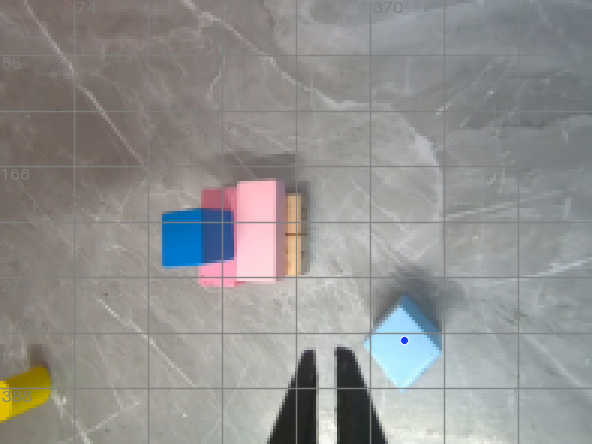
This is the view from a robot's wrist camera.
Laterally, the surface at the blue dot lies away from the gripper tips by 4cm right.
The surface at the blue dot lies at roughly 17cm from the camera.
